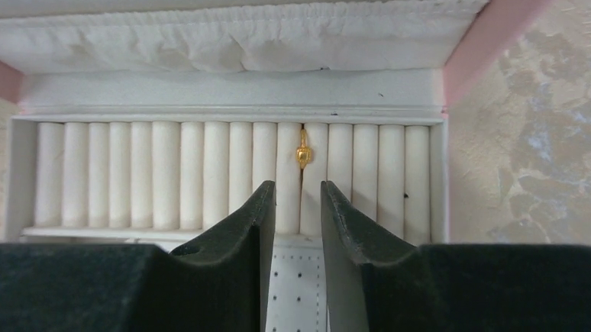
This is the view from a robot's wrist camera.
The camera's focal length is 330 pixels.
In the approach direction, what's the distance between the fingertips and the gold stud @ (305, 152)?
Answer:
About 2.6 centimetres.
